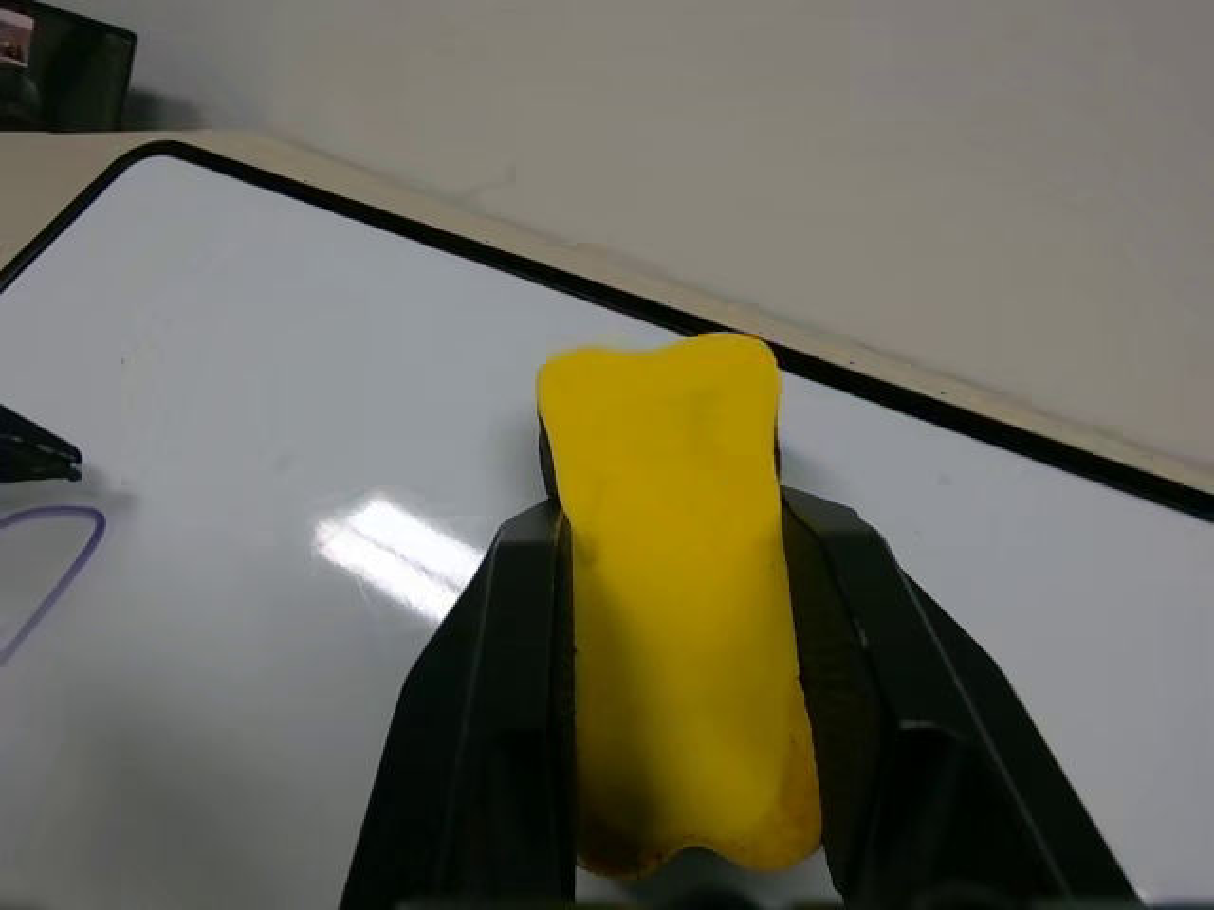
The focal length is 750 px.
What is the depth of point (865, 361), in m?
0.136
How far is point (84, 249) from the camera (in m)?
0.170
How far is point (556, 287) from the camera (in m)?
0.151
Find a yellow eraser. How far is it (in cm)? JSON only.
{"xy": [693, 721], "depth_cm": 8.6}
